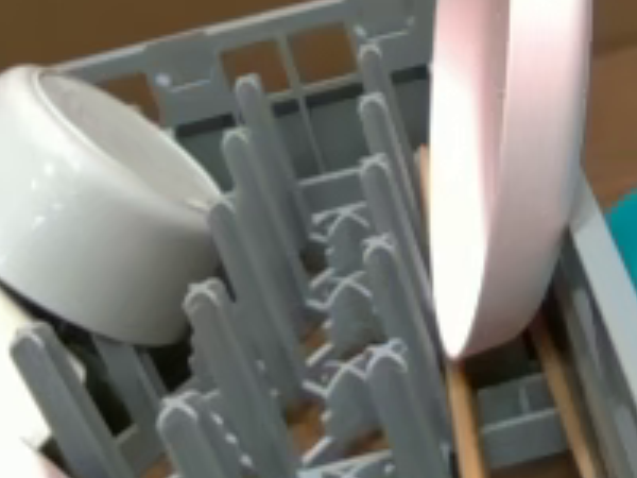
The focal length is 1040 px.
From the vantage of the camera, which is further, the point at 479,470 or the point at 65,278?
the point at 65,278

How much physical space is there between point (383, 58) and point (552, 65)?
0.26m

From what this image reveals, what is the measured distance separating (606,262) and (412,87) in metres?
0.27

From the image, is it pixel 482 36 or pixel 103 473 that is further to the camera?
pixel 482 36

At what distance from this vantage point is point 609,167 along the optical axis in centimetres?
48.4

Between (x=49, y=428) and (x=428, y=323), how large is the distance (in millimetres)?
123

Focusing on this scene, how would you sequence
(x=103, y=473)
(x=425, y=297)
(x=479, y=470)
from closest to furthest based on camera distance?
(x=479, y=470) → (x=103, y=473) → (x=425, y=297)

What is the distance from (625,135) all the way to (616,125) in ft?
0.05

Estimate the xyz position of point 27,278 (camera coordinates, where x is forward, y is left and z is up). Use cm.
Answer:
(35.0, 9.0, -1.2)

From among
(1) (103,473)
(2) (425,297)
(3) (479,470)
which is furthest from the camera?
(2) (425,297)

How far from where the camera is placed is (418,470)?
0.882 ft

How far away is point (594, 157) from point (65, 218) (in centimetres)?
26.1

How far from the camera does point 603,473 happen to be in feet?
0.94

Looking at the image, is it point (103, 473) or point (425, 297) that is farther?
point (425, 297)

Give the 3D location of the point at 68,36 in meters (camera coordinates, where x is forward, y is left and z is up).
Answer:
(0.621, 0.140, 0.116)

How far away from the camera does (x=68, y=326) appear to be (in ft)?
1.19

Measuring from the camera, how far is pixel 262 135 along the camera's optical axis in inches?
17.95

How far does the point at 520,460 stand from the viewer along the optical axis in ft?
1.08

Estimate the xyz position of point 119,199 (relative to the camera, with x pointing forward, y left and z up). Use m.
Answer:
(0.353, 0.063, 0.013)

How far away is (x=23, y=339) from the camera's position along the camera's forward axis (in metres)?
0.32

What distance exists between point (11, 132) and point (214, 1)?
0.883 feet

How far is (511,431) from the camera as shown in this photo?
32.6 centimetres

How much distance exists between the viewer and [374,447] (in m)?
0.35
